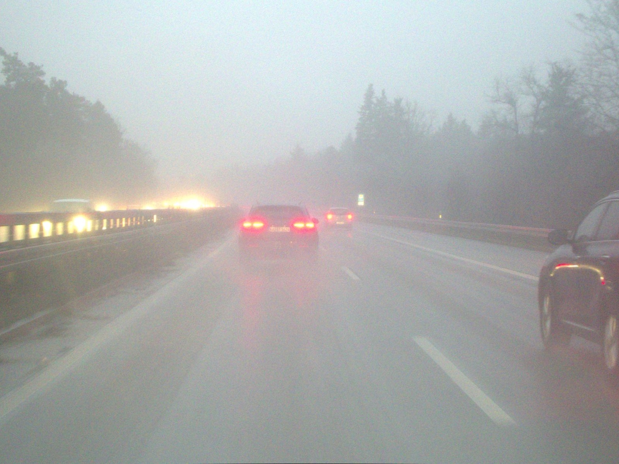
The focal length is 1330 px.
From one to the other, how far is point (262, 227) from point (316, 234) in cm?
121

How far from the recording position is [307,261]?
97.0 ft

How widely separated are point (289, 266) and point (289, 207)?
4.23 ft

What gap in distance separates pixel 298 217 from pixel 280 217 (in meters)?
0.40

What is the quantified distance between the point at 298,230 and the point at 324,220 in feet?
2.02

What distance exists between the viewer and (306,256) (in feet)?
97.0

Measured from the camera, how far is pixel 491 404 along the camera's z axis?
10411mm

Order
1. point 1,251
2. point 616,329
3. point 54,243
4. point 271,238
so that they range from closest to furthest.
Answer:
point 616,329 < point 1,251 < point 54,243 < point 271,238

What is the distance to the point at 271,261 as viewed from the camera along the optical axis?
1161 inches

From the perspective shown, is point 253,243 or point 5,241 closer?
point 5,241

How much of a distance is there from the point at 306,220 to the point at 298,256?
2.65 feet

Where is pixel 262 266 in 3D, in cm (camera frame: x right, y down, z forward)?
(-104, 76, 2949)

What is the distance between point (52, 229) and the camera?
23.7 meters

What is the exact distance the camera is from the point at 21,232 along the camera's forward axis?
69.1ft

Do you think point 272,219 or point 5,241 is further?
point 272,219

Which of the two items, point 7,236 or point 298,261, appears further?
point 298,261

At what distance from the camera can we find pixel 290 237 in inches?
1163

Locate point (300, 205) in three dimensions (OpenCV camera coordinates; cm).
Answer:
(-21, -58, 2963)

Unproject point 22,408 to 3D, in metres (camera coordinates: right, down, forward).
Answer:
(-2.14, 1.31, 9.89)

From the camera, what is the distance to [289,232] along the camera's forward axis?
97.1 feet

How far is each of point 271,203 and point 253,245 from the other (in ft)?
3.35

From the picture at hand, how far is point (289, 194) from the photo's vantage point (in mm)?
29655

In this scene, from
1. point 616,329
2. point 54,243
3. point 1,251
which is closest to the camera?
point 616,329
